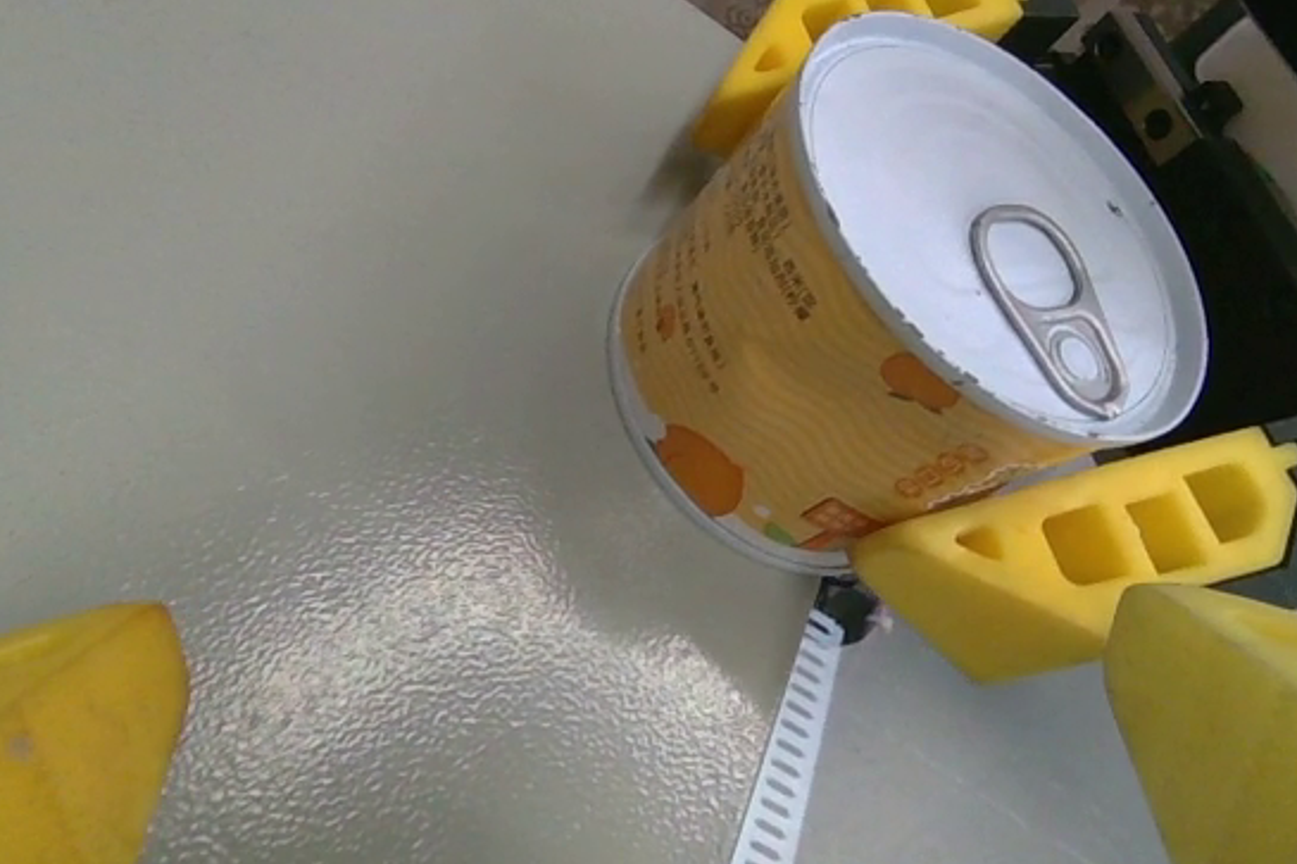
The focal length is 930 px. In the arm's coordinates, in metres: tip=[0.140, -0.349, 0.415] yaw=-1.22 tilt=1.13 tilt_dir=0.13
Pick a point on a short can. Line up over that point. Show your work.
Short can: at (798, 312)
Spot straight below the gripper: (503, 733)
Gap right in the picture ≈ 0.022 m
Gap up in the picture ≈ 0.044 m
Picture right, in the arm's axes = (cos(yaw), sin(yaw)) = (cos(-1.22), sin(-1.22)) = (0.344, -0.939)
Picture up, in the arm's axes = (-sin(yaw), cos(yaw)) = (0.939, 0.344)
Move = gap right × picture right + gap up × picture up = 0.022 × (0.344, -0.939) + 0.044 × (0.939, 0.344) = (0.049, -0.006) m
Target = tip + move = (0.140, -0.349) + (0.049, -0.006) = (0.189, -0.355) m
Distance to move = √(0.049² + (-0.006)²) = 0.049 m
Lined up already (within 0.02 m)? 0.049 ≥ 0.02, so no
